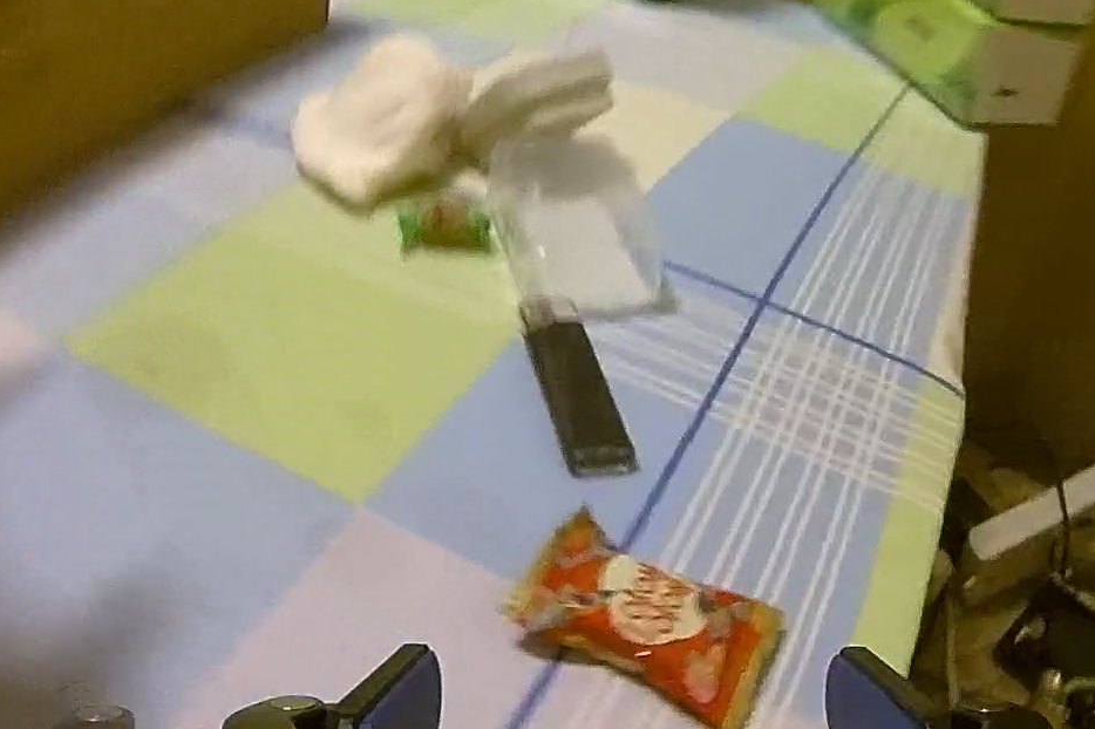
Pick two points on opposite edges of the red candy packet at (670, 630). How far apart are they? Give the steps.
True span: about 6.7 cm
Endpoints: (536, 560), (760, 678)
Span in pixels = sqrt((760 - 536)^2 + (678 - 560)^2) = 253 px
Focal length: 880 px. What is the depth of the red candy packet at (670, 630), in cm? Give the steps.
Depth = focal length * true span / span in pixels = 880 * 6.7 / 253 = 23.3 cm
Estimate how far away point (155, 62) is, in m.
0.383
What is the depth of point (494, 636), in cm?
23.0
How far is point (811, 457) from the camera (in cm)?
30.1
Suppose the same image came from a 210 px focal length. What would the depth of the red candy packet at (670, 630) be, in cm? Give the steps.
Depth = focal length * true span / span in pixels = 210 * 6.7 / 253 = 5.6 cm
